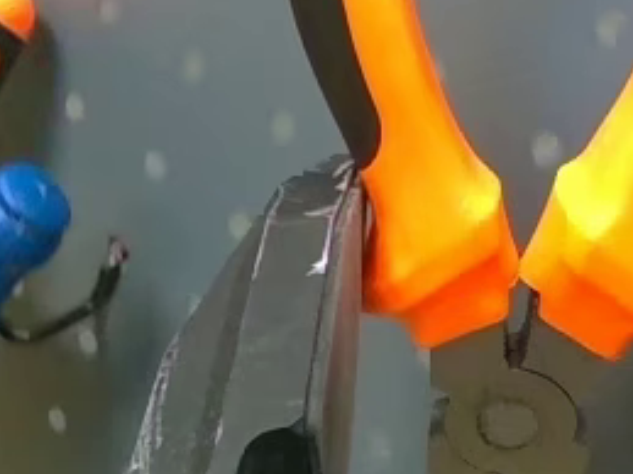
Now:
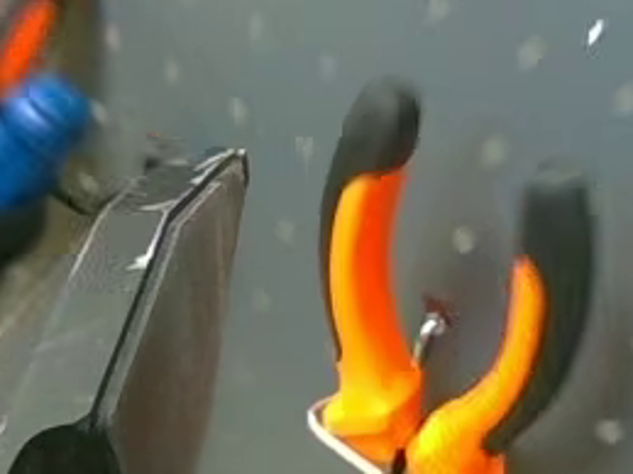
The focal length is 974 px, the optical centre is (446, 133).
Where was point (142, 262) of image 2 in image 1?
on the gripper
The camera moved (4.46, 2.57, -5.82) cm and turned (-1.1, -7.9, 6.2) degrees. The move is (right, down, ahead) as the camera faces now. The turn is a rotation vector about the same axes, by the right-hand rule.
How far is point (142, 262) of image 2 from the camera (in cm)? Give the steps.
Same point in image 1: it moves with the camera, so can't triangulate
Depth by eye ~ 9.8 cm
